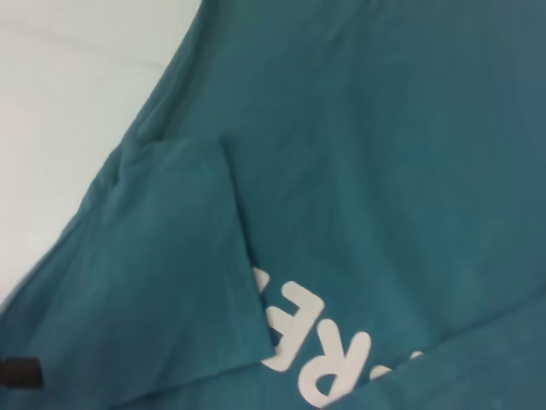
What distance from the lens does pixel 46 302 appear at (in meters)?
0.38

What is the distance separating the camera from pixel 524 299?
0.984 ft

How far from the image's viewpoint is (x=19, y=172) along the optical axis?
455 millimetres

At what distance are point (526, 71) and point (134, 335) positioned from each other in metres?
0.33

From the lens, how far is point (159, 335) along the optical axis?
0.34 m

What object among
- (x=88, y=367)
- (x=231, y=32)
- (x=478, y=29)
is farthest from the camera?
(x=231, y=32)

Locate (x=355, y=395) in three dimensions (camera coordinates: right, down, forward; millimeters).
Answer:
(44, 108, 297)

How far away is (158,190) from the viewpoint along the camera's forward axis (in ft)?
1.32

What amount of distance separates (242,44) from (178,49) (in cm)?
5.9

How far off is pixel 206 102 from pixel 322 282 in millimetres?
192

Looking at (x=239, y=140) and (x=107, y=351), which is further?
(x=239, y=140)

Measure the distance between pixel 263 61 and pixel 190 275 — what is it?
20.0 centimetres

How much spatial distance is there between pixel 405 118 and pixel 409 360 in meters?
0.18

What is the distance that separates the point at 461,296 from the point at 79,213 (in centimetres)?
28.2

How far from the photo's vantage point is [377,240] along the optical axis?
34.1 cm

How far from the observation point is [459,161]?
0.35 m

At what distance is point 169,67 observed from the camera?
0.46 metres

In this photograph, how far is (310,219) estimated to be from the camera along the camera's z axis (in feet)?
1.18

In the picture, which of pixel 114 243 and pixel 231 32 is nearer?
pixel 114 243

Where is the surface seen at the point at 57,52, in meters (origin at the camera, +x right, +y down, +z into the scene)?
(-0.221, -0.154, 0.524)

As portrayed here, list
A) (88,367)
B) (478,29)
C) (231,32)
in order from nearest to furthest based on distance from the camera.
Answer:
1. (88,367)
2. (478,29)
3. (231,32)

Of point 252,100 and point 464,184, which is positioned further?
point 252,100

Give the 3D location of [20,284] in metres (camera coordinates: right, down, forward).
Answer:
(-0.188, 0.057, 0.380)
